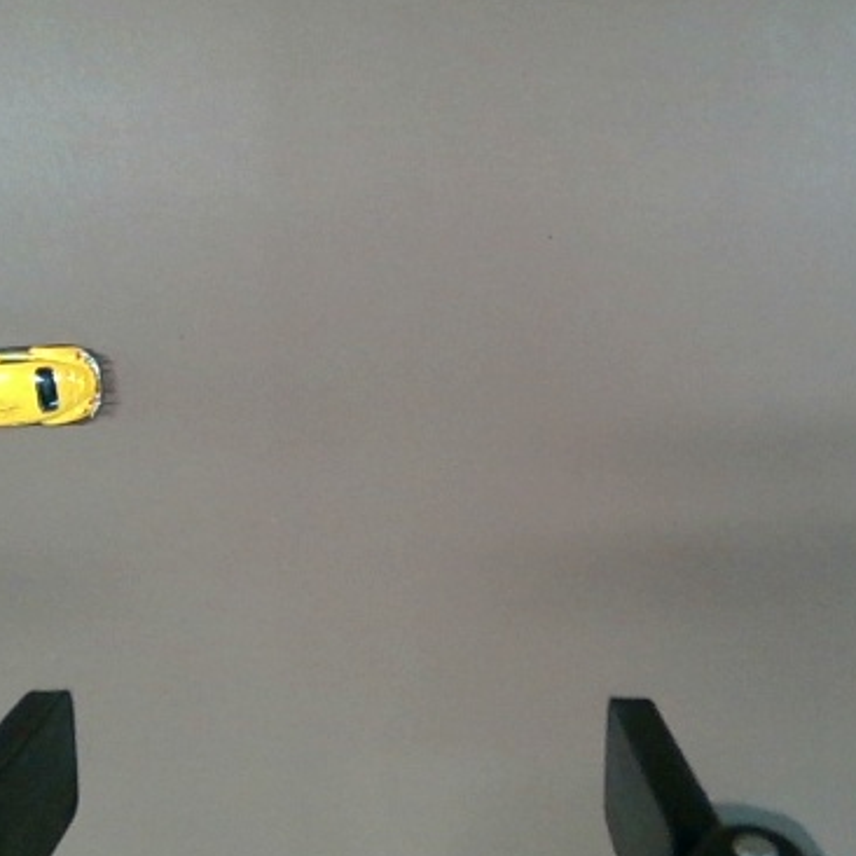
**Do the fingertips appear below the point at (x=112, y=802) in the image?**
no

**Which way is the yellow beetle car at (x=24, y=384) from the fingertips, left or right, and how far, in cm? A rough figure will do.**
left 20cm

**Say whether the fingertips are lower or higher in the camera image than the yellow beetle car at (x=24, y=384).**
lower

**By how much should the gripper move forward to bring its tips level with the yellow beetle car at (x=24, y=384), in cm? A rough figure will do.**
35cm

